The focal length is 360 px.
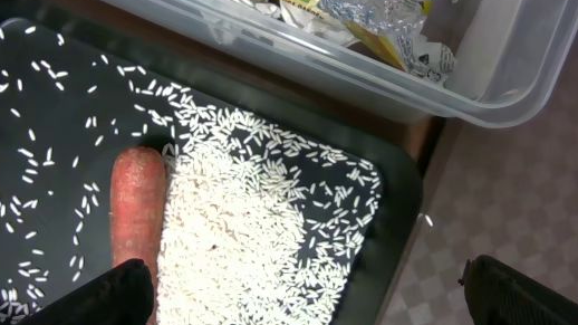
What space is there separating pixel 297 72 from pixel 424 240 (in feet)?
0.404

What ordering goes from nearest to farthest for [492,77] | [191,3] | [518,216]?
[191,3]
[492,77]
[518,216]

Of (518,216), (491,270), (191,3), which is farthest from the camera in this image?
(518,216)

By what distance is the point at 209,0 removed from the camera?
122mm

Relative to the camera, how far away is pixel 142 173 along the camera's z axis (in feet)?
0.627

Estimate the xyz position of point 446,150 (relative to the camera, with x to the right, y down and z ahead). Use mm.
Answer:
(95, -7, 213)

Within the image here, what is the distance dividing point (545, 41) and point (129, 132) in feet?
0.683

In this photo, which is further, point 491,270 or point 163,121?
point 163,121

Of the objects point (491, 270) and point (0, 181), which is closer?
point (491, 270)

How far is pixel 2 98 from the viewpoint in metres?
0.218

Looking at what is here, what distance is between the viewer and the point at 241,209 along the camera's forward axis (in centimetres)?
21.2

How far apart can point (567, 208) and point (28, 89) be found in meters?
0.330

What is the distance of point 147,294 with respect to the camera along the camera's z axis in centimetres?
10.0

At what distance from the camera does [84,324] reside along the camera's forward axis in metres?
0.076

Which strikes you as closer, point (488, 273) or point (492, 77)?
point (488, 273)

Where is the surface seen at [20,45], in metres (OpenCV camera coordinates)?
(-0.159, -0.070, 0.218)

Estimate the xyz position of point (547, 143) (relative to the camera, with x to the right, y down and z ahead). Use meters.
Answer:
(0.158, -0.012, 0.212)

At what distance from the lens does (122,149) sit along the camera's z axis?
0.707 feet

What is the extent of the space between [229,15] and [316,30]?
0.074m

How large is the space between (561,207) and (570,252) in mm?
28

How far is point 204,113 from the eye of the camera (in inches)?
8.47

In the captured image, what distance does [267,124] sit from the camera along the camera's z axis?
0.705 ft

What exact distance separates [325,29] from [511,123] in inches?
4.05
